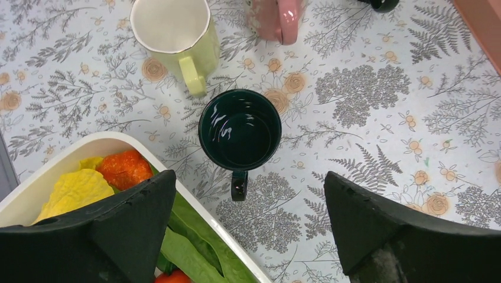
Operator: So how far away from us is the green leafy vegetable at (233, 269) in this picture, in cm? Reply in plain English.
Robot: Looks like 27.5cm.
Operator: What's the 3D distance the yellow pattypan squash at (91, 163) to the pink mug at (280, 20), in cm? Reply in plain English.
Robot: Looks like 27.1cm.
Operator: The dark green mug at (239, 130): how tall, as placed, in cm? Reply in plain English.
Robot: It's 7.9cm tall.
